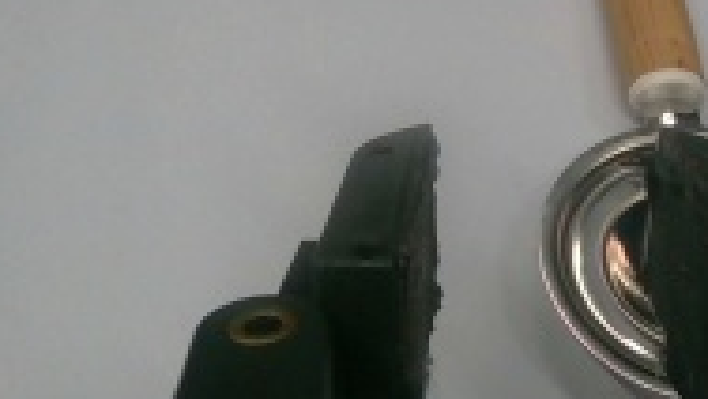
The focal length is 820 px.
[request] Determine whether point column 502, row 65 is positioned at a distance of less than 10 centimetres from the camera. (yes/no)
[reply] no
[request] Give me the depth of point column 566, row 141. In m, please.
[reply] 0.212 metres
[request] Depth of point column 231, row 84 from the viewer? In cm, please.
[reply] 23.3 centimetres
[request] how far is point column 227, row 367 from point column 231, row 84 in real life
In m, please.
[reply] 0.172 metres
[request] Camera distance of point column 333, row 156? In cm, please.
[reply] 21.6 centimetres
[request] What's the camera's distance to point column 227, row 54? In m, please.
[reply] 0.240 metres
